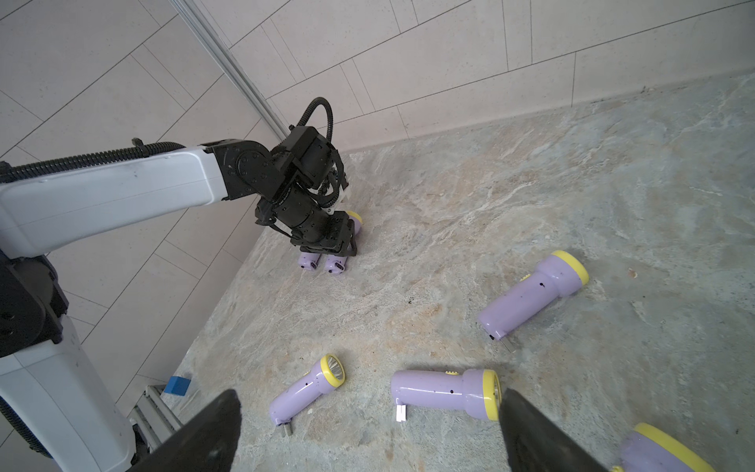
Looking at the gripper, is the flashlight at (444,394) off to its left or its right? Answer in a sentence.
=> To center on the flashlight at (444,394), the arm must translate right.
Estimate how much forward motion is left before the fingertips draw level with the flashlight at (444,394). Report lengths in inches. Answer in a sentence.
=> The approach depth from the fingertips to the flashlight at (444,394) is about 5.3 in.
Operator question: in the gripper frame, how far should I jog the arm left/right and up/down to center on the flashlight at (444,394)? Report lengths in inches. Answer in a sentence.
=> The in-plane displacement from the gripper axis to the flashlight at (444,394) amounts to 3.4 in to the right and 7.0 in down.
